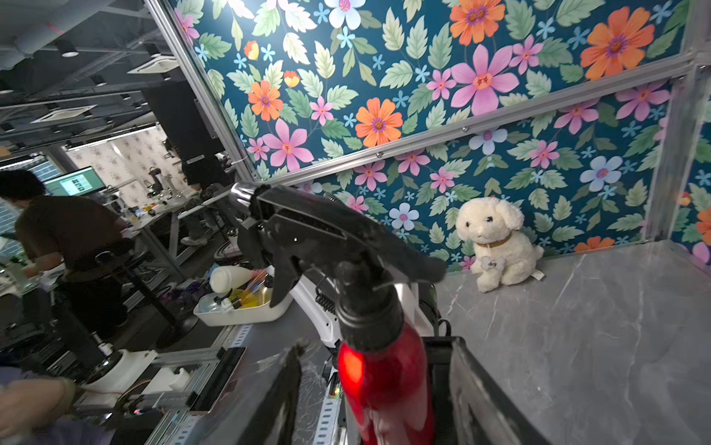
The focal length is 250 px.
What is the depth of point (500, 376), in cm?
49.5
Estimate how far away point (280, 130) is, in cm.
65.7
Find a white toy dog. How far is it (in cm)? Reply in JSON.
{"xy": [490, 220], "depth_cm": 60.3}
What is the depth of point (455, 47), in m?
0.53
